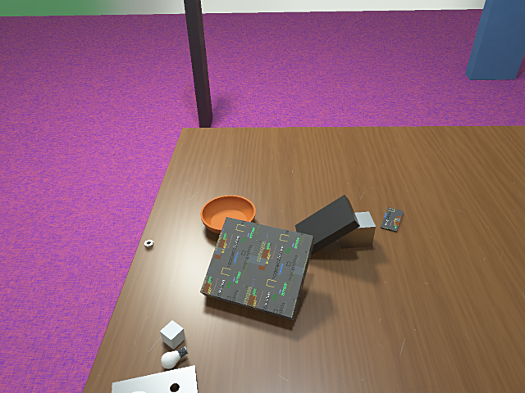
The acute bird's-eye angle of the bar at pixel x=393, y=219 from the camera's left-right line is 64 degrees.
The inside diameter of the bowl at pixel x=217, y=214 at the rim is 10.9 cm.
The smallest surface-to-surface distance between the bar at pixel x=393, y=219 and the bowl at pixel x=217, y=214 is 26.3 cm.
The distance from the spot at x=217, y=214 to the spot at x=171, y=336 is 32.7 cm.
